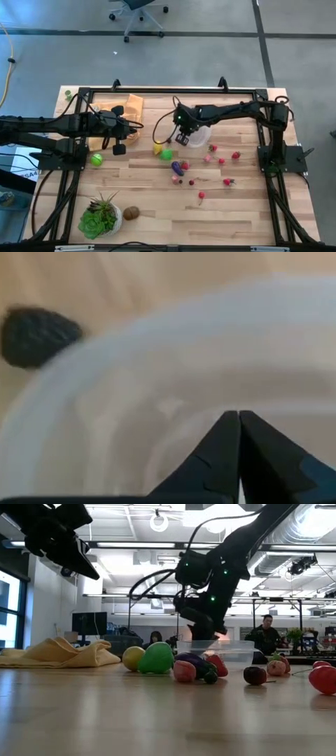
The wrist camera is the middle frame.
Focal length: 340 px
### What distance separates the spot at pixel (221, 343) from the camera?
~0.126 m

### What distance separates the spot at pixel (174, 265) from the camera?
~0.132 m

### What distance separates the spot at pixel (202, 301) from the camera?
~0.129 m

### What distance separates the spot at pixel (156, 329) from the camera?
~0.130 m

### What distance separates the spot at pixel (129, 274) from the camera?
~0.135 m

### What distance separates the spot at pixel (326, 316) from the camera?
~0.122 m

